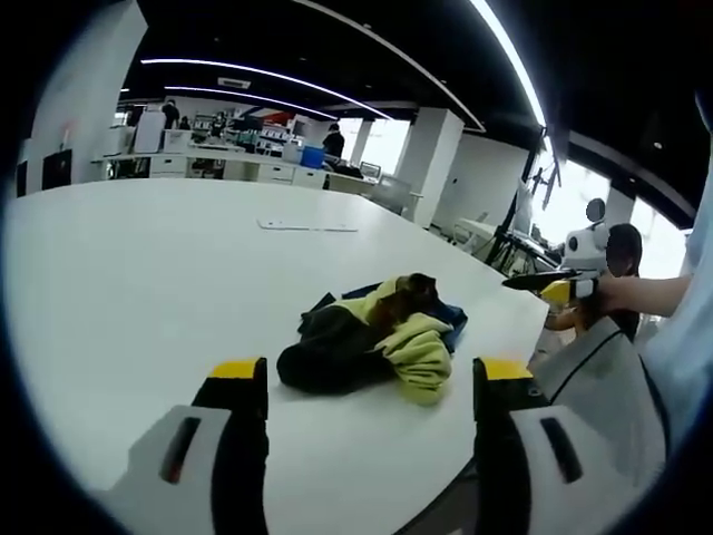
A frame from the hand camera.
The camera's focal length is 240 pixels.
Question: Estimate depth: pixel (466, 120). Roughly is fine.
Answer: 397 centimeters

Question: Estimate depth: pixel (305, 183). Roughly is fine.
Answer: 238 centimeters

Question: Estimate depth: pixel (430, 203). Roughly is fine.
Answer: 436 centimeters

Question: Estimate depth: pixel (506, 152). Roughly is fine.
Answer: 395 centimeters

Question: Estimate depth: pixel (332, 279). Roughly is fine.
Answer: 41 centimeters

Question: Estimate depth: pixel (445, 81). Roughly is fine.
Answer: 271 centimeters

